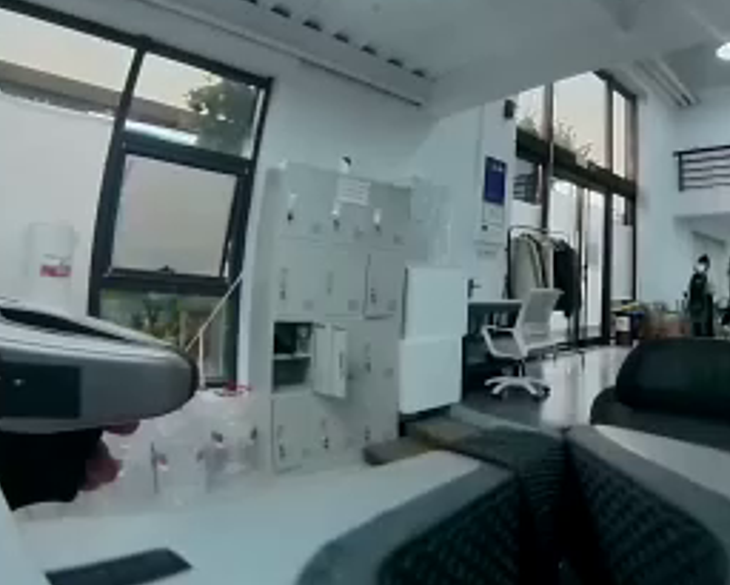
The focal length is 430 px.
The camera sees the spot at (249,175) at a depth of 3.35 m.
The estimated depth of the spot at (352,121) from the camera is 3.43 m.
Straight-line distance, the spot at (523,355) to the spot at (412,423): 0.98 m.
